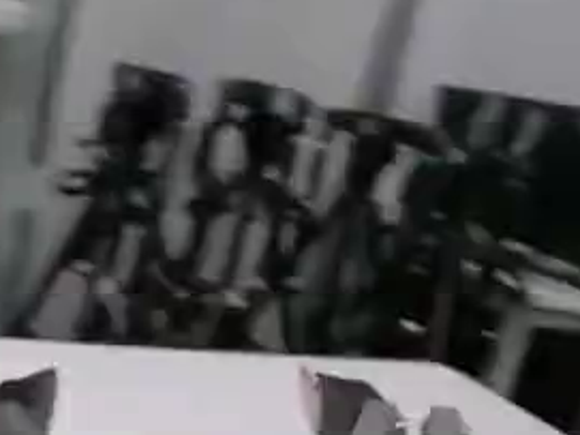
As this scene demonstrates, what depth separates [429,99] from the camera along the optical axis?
218.6cm

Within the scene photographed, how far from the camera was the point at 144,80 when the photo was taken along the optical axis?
1.176 meters

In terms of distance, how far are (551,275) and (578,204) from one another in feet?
0.879

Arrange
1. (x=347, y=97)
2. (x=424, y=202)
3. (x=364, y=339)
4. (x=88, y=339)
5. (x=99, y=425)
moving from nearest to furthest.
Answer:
1. (x=99, y=425)
2. (x=88, y=339)
3. (x=364, y=339)
4. (x=424, y=202)
5. (x=347, y=97)

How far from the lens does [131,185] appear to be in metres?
1.174

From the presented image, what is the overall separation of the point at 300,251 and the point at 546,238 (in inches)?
26.08

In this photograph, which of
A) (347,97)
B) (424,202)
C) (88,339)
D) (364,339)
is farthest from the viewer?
(347,97)

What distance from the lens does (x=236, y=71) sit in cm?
181.4

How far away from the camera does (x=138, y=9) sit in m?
1.617

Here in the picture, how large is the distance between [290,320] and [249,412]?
953 mm

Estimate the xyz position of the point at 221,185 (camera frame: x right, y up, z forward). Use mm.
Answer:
(-127, 58, 1294)

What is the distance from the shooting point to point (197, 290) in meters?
1.328

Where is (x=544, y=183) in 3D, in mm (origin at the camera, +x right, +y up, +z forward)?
(608, 84, 1896)

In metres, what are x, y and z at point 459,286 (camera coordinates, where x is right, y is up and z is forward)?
(0.355, -0.149, 1.643)

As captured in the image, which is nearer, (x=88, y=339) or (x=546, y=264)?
(x=88, y=339)

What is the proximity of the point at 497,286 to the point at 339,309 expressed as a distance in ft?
1.127

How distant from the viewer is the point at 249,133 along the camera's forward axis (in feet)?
4.558

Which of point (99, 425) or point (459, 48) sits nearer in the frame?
point (99, 425)

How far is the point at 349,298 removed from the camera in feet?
4.853

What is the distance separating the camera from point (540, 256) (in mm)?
2090

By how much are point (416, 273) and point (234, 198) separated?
0.518 m

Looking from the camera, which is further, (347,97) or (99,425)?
(347,97)

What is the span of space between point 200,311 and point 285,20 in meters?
0.891
